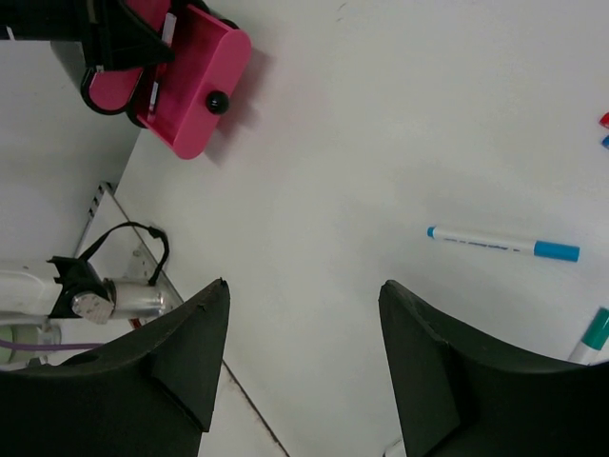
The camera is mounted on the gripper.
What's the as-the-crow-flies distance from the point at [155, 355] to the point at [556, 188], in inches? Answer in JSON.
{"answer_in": 13.1}

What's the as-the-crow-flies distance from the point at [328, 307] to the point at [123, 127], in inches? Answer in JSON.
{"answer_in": 25.4}

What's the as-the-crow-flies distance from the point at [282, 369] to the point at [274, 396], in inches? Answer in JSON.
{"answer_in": 1.4}

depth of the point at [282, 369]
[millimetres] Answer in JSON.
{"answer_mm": 459}

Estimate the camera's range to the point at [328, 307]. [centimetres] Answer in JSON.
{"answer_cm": 42.7}

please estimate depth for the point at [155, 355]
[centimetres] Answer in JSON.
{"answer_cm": 7.7}

